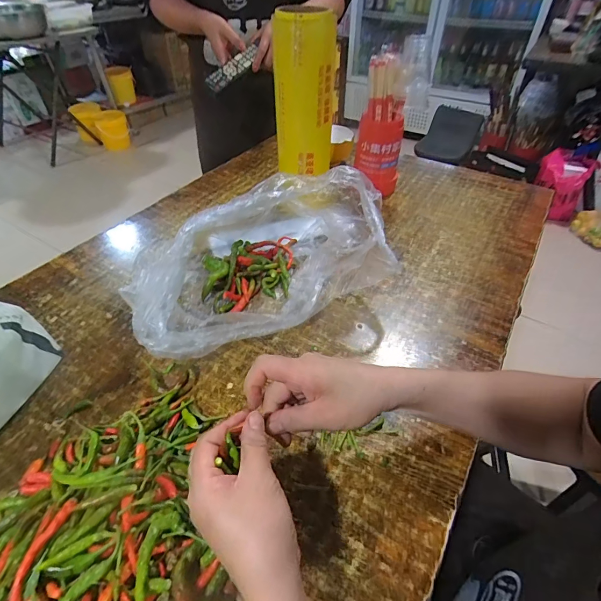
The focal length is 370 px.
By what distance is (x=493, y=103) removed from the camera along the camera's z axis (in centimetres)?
159.3

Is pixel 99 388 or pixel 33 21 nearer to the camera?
pixel 99 388

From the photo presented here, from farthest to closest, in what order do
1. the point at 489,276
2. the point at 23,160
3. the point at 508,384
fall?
the point at 23,160 → the point at 489,276 → the point at 508,384

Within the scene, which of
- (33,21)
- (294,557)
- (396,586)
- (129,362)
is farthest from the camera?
(33,21)

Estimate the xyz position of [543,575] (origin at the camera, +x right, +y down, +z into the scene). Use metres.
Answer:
(0.167, 0.190, 0.253)

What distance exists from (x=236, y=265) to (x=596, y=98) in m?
1.522

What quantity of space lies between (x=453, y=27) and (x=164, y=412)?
1.673 m

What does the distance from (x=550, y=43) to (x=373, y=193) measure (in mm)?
1241

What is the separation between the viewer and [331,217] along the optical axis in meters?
0.499

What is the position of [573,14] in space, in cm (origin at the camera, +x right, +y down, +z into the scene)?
(100.7, -105.4, 135.5)

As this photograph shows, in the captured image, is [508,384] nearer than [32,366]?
Yes

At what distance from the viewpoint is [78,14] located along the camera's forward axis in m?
1.807

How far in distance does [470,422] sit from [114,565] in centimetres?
33.5

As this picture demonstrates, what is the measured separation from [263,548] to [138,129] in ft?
8.462

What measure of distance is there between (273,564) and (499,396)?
0.788 feet

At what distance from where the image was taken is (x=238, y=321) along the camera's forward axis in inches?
18.78

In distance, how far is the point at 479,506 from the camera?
0.516m

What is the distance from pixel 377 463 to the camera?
1.263ft

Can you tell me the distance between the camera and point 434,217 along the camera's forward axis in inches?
27.43

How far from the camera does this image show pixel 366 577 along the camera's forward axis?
1.040ft

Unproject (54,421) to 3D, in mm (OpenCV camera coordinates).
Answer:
(-278, 137, 414)

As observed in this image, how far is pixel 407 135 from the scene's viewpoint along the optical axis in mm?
2071

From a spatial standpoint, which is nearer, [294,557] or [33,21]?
[294,557]
